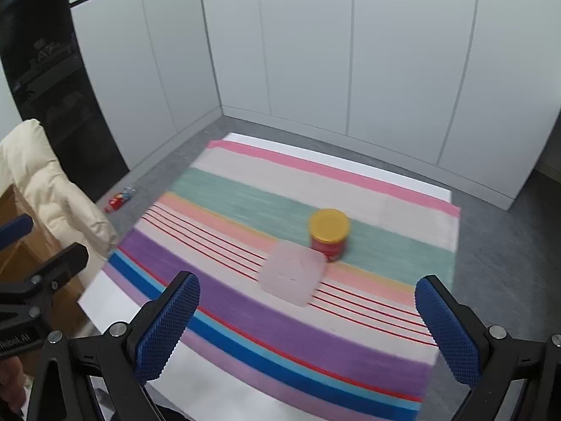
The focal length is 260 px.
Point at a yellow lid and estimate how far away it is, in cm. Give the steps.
Pixel: (329, 225)
Edge pixels: (308, 226), (349, 226)
Span in pixels = 349 - 308 = 41 px
Physical span: about 5.6 cm
Depth = focal length * physical span / span in pixels = 260 * 5.6 / 41 = 35.5 cm
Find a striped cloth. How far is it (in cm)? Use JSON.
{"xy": [352, 358], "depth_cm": 28.1}
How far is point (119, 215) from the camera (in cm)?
105.6
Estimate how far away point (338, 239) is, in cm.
33.8
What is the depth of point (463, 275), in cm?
81.1
